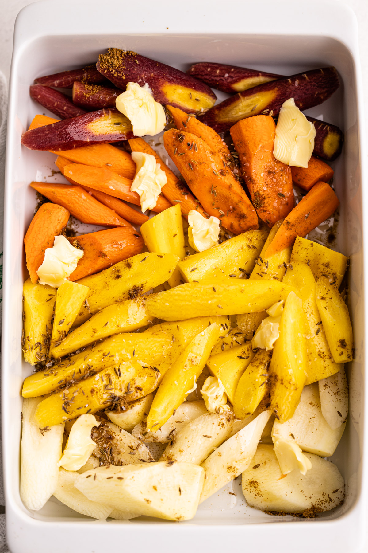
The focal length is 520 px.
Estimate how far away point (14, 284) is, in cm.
32.2
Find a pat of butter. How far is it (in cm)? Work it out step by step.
Pixel: (293, 136)
Edges: (290, 98), (296, 166)
Apparent size = sqrt((296 - 290)^2 + (166 - 98)^2) = 68 px
Physical size: about 4.3 cm
Depth = focal length * physical size / apparent size = 520 * 4.3 / 68 = 32.9 cm
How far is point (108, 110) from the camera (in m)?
0.335
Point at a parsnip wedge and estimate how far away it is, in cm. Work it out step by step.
Pixel: (147, 488)
Edges: (75, 484), (200, 492)
Apparent size = sqrt((200 - 75)^2 + (492 - 484)^2) = 125 px
Physical size: about 7.2 cm
Depth = focal length * physical size / apparent size = 520 * 7.2 / 125 = 30.0 cm
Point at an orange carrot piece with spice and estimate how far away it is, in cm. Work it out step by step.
Pixel: (263, 168)
Edges: (249, 117), (278, 220)
Apparent size = sqrt((278 - 249)^2 + (220 - 117)^2) = 107 px
Physical size: about 6.8 cm
Depth = focal length * physical size / apparent size = 520 * 6.8 / 107 = 33.0 cm
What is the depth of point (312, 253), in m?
0.325
